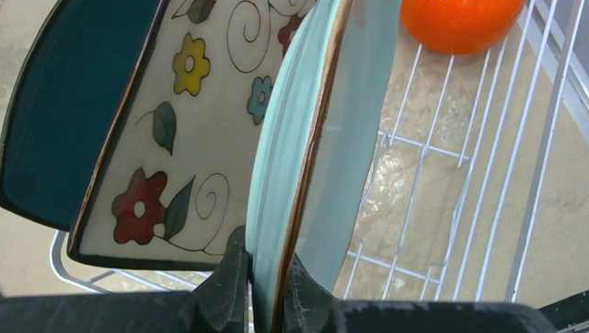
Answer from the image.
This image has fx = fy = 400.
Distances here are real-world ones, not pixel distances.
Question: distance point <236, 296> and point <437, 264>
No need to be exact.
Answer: 31 cm

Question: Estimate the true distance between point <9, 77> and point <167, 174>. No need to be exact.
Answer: 35 cm

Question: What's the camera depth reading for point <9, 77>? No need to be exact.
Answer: 43 cm

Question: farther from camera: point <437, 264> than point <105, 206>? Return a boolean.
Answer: true

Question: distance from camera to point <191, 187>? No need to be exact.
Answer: 24 cm

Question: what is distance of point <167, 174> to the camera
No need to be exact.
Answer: 22 cm

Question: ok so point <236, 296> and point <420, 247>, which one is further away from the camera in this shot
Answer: point <420, 247>

